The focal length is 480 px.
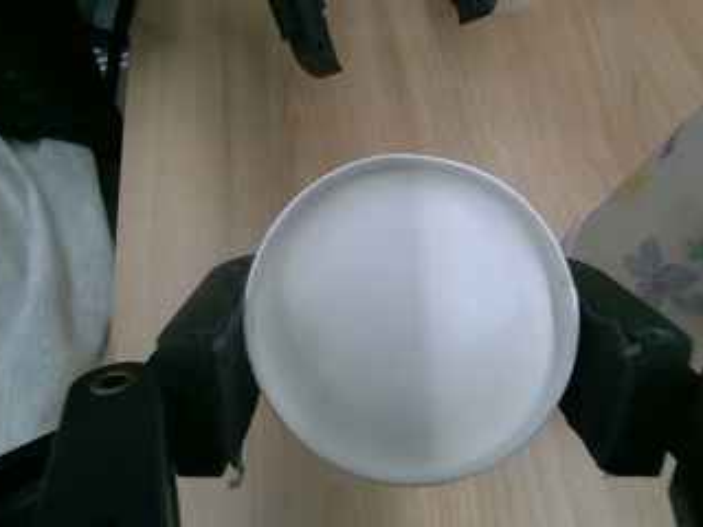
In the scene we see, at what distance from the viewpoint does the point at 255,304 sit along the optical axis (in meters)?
0.083

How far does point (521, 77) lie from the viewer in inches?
12.50

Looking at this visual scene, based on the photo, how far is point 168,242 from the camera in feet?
1.005

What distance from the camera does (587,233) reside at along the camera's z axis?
163mm

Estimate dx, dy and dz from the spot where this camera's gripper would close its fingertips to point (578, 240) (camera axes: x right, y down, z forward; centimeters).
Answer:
(7.1, -1.7, 5.8)

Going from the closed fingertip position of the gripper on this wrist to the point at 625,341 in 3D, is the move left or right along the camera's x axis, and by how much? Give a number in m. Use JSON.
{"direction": "right", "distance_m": 0.030}

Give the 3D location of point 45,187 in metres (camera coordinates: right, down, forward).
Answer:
(-0.216, -0.053, 0.338)

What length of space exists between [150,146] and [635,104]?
32.6 cm

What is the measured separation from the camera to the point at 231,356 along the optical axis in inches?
3.01

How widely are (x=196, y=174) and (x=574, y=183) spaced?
24.2cm

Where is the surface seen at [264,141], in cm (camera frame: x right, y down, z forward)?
(-5.9, -8.3, 32.4)

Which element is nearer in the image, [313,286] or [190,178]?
[313,286]

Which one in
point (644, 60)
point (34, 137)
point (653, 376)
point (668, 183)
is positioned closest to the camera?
point (653, 376)

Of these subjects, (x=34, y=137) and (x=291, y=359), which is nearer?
(x=291, y=359)

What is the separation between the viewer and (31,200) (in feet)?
1.057

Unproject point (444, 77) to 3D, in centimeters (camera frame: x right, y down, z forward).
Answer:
(6.4, -12.7, 32.5)

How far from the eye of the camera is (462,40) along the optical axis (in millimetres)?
335

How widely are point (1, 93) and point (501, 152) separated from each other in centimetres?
34.7

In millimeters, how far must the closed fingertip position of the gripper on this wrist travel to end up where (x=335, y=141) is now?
225

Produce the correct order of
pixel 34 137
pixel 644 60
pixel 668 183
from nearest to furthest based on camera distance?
pixel 668 183
pixel 644 60
pixel 34 137

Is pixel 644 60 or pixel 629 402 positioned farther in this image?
pixel 644 60

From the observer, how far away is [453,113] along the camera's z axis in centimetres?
31.4

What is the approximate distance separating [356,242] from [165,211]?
262 millimetres

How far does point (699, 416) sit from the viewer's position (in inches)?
2.51

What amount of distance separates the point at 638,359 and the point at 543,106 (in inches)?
10.93

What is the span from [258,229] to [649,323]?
25.2cm

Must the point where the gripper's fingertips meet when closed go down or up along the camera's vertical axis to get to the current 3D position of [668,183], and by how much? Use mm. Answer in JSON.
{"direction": "up", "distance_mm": 29}
